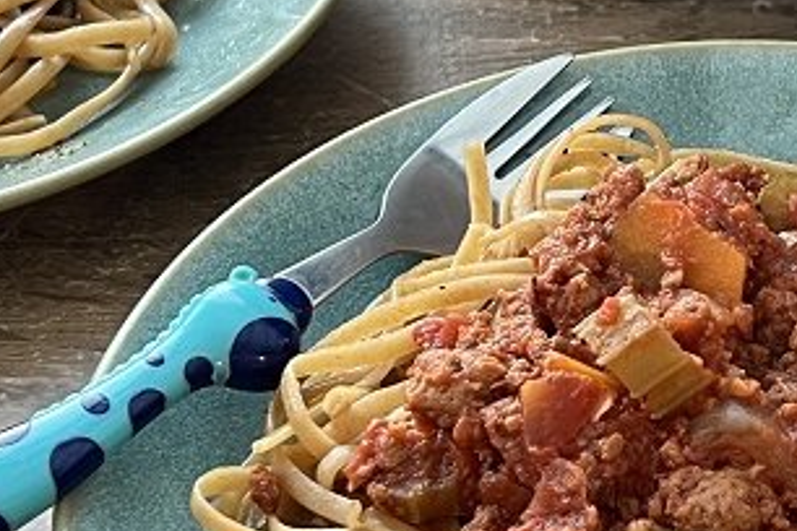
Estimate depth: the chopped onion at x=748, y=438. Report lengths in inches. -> 22.1
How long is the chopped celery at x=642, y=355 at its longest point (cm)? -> 2.3
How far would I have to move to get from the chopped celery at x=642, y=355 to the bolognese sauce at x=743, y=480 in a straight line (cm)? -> 2.8
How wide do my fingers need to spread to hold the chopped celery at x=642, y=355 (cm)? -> 1.2
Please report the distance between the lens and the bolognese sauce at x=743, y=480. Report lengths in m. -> 0.556
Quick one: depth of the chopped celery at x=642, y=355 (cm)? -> 56.3
